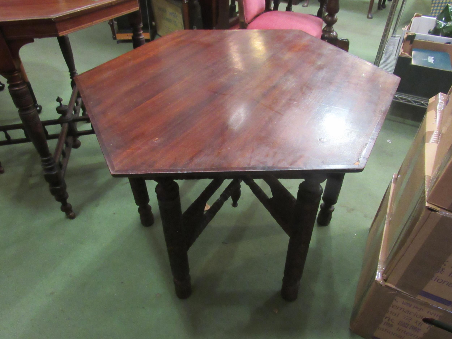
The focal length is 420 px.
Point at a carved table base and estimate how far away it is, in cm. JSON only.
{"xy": [199, 219], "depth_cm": 124.4}
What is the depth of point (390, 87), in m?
1.15
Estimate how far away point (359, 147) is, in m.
0.95
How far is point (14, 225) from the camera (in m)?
1.55
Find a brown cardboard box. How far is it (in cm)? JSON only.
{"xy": [415, 172], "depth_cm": 107.6}
